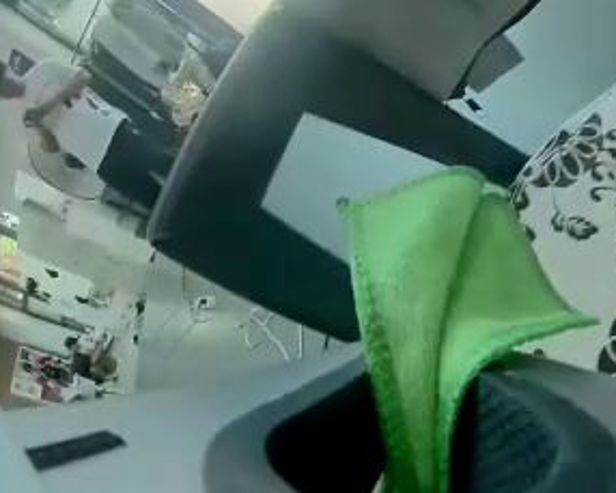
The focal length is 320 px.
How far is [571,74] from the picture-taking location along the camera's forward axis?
52.9cm

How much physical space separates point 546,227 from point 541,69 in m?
0.768

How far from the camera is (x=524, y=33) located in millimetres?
675

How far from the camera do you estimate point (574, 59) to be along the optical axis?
52.8 cm

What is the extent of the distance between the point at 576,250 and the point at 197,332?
1924 millimetres

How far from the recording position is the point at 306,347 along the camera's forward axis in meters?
1.070

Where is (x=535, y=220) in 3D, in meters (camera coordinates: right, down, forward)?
(0.137, -0.012, 0.166)

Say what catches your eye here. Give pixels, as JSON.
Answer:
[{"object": "green cloth", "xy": [436, 293]}]

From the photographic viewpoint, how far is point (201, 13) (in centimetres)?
244.0

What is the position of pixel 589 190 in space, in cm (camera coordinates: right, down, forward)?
(16.2, -2.8, 14.0)

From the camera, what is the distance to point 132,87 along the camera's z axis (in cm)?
243.6

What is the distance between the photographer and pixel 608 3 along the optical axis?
1.494ft

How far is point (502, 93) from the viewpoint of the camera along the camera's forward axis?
27.23 inches
